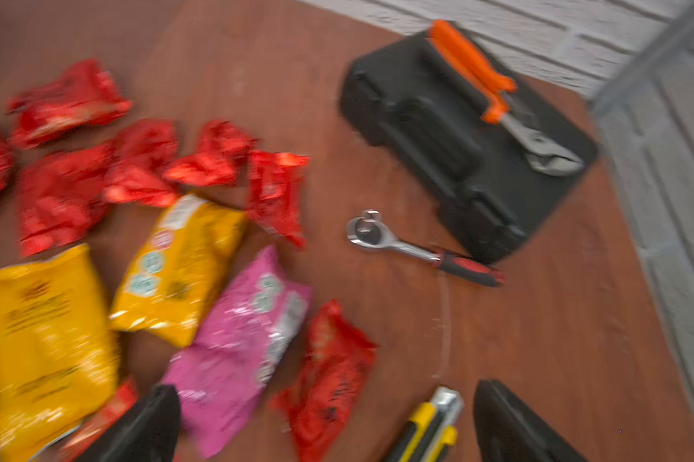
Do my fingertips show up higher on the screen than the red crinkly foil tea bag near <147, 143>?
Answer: no
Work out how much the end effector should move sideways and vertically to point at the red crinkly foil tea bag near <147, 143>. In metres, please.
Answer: left by 0.159 m / up by 0.012 m
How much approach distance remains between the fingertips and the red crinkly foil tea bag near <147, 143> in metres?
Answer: 0.218 m
